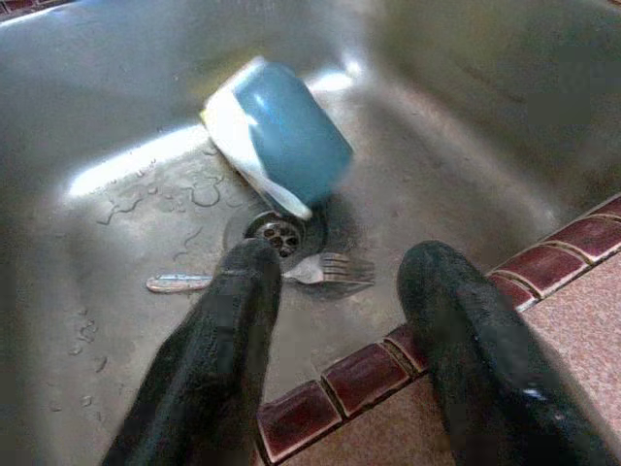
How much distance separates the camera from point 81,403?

It's about 25.1 cm away.

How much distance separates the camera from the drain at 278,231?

It's about 33.3 cm away.

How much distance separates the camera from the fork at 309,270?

It's about 30.8 cm away.

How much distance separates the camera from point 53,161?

It's about 32.4 cm away.

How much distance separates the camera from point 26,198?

It's about 31.1 cm away.

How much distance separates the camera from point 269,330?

It's about 8.9 cm away.

